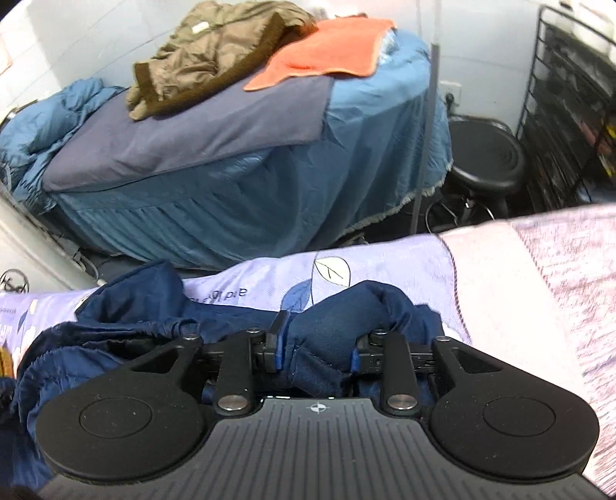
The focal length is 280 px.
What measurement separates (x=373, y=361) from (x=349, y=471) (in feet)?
0.194

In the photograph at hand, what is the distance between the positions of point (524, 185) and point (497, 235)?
22.26 inches

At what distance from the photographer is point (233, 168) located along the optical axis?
0.544m

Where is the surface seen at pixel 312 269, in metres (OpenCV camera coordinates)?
(-0.004, 0.018, 0.303)

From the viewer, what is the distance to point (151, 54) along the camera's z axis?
3.382 feet

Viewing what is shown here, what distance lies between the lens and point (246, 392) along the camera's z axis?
2.42 inches

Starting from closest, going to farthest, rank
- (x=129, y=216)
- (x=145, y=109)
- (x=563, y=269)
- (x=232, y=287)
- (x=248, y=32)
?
1. (x=563, y=269)
2. (x=232, y=287)
3. (x=248, y=32)
4. (x=145, y=109)
5. (x=129, y=216)

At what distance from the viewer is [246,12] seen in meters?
0.585

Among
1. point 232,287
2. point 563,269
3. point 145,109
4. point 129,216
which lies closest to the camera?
point 563,269

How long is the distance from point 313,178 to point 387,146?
16.1cm

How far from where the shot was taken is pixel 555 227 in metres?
0.233

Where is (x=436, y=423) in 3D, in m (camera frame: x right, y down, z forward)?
(0.025, 0.035, 0.048)

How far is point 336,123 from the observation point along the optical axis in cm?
44.7

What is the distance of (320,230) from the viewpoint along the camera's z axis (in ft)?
2.349

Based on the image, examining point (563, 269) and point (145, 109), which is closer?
point (563, 269)

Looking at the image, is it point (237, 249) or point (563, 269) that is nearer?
point (563, 269)

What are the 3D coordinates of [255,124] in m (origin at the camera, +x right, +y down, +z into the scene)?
(-0.108, -0.226, 0.469)

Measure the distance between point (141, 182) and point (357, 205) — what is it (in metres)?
0.591

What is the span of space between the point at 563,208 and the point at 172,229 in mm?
1203

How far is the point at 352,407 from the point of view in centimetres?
5.7

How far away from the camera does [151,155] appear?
597 millimetres

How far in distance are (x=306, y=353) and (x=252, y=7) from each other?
2.916 feet
